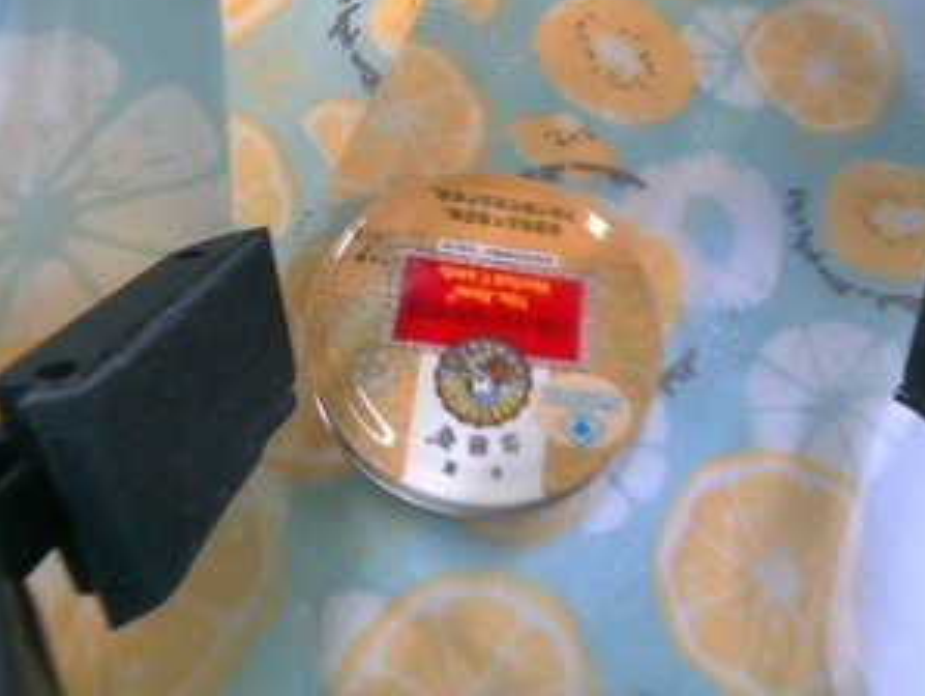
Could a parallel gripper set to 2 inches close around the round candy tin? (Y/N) N
